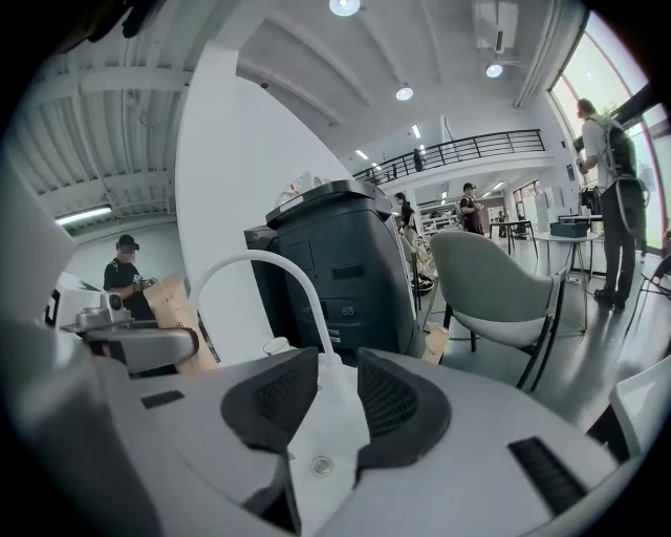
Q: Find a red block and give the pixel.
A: red block not visible
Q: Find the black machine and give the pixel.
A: (341, 273)
